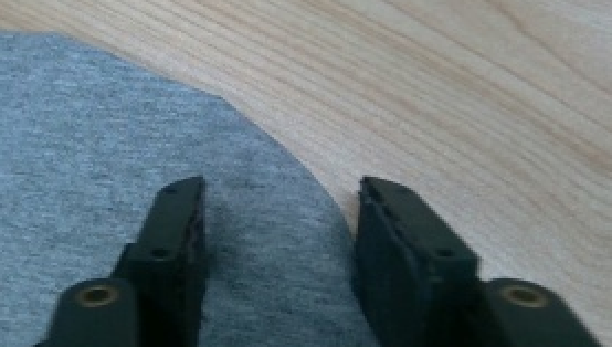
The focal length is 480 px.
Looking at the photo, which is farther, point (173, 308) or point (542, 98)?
point (542, 98)

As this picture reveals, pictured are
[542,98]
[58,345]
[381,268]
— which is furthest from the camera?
[542,98]

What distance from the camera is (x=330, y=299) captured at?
0.294ft

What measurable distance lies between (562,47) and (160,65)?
10.1cm

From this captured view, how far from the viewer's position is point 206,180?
0.333 feet

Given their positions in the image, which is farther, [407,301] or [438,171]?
[438,171]

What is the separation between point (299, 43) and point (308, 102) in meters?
0.02

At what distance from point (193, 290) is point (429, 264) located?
0.04 m

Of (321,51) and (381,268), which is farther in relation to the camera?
(321,51)

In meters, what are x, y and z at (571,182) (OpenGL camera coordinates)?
(0.060, -0.002, -0.118)

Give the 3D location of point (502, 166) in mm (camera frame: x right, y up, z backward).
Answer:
(45, 1, -119)

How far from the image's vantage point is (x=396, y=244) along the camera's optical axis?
0.08 metres

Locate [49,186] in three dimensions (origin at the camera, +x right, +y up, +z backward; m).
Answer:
(-0.061, -0.003, -0.107)

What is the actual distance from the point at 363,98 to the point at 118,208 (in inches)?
2.56

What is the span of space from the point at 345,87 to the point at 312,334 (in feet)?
0.20

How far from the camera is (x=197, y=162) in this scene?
109 millimetres

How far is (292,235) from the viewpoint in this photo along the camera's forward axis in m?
0.09

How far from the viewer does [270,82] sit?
0.402 ft

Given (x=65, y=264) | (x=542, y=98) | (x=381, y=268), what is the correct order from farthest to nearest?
(x=542, y=98)
(x=65, y=264)
(x=381, y=268)

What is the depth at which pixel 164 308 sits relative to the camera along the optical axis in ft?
0.22

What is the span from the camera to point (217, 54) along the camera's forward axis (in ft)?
0.41

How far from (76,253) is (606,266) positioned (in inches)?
4.65

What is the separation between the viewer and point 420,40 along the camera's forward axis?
0.13 m
